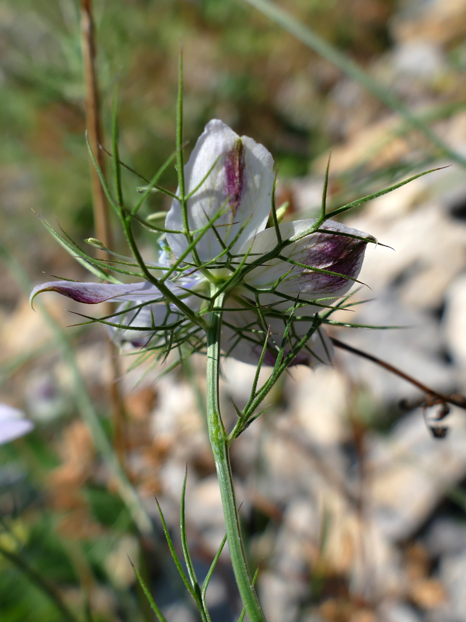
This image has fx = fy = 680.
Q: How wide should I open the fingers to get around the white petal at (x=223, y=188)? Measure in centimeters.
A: 1
